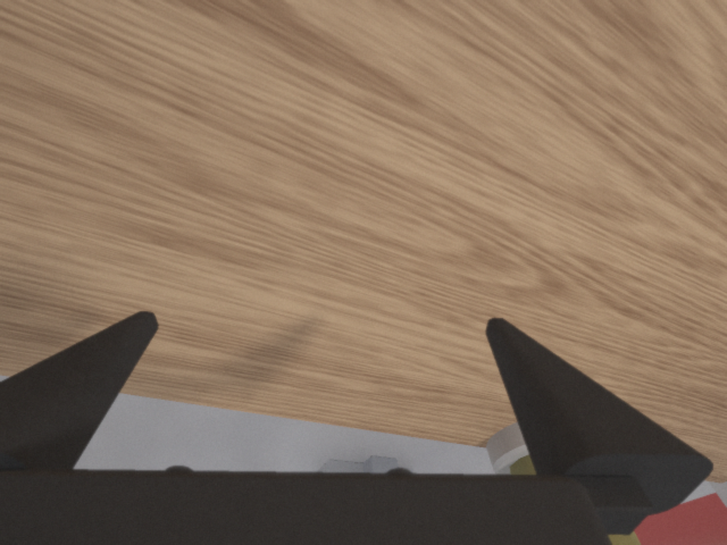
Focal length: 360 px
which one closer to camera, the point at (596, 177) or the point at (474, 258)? Comparing the point at (596, 177) and the point at (474, 258), the smaller distance from the camera belongs to the point at (596, 177).
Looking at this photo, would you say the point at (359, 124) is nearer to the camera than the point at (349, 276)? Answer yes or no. Yes
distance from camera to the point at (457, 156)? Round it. From where the picture was taken, the point at (457, 156) is about 13 cm away.
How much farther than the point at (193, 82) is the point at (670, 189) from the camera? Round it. The additional distance from the camera to the point at (670, 189), beyond the point at (193, 82), is 4 cm.
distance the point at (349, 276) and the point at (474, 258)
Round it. The point at (349, 276) and the point at (474, 258) are 6 cm apart.
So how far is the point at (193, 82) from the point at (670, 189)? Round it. The distance separating the point at (193, 82) and the point at (670, 189) is roughly 18 cm.
